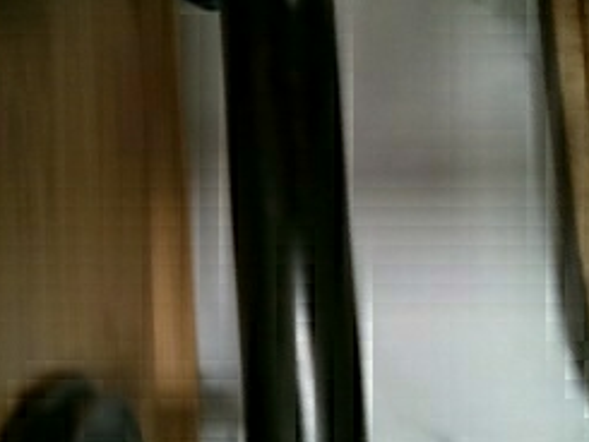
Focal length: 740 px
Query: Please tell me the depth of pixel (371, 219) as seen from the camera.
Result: Around 21.4 centimetres.
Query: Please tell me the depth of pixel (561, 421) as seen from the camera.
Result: Around 20.2 centimetres.
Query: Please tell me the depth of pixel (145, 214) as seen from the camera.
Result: Around 18.7 centimetres.
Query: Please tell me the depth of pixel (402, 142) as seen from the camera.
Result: Around 21.4 centimetres.
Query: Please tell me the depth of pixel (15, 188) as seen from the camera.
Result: Around 12.5 centimetres.
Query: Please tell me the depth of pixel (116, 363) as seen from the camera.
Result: Around 16.4 centimetres.
